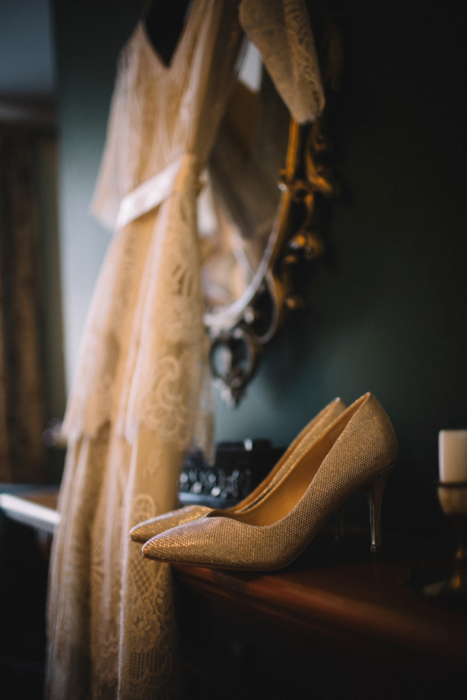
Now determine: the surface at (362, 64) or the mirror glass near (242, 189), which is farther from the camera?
mirror glass near (242, 189)
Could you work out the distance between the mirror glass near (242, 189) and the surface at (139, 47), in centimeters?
29.4
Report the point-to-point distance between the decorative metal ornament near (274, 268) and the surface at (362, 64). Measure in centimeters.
29.9
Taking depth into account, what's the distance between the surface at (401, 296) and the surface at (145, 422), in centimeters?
35.5
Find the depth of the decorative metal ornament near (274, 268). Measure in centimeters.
109.2
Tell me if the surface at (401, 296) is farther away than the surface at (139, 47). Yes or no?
no
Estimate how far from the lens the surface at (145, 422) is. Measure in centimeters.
93.4
